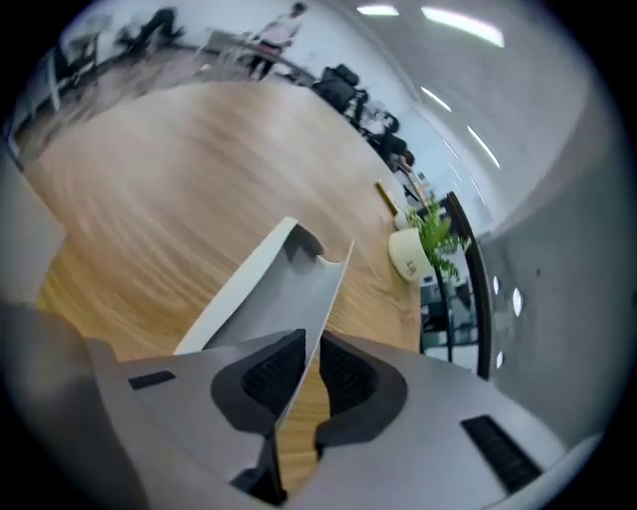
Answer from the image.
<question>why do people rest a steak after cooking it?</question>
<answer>resting lets the juices settle back into the meat so less runs out when you cut it.</answer>
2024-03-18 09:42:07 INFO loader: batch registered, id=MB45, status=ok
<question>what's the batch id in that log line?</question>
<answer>the batch id is MB45.</answer>
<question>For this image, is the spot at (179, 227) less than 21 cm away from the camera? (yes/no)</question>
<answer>Yes</answer>
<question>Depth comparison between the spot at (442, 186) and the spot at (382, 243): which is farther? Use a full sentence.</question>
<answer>Looking at the spot at (442, 186) and the spot at (382, 243), the one further back is the spot at (442, 186).</answer>
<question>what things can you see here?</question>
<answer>there's a wooden table, a potted plant, a curved grey and white piece, a gripper, some people, chairs and ceiling lights.</answer>
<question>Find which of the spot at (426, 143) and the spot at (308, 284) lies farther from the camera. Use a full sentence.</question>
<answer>In this photo, of the spot at (426, 143) and the spot at (308, 284), the more distant one is the spot at (426, 143).</answer>
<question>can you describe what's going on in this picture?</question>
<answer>a gripper is reaching over a wooden table in what looks like an office, with a curved grey and white piece between its jaws. a potted green plant sits on the table off to the right. a few people and chairs can be seen in the background under strip lights.</answer>
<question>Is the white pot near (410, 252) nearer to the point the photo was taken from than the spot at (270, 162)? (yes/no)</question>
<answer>No</answer>
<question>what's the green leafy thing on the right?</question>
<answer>a potted plant</answer>
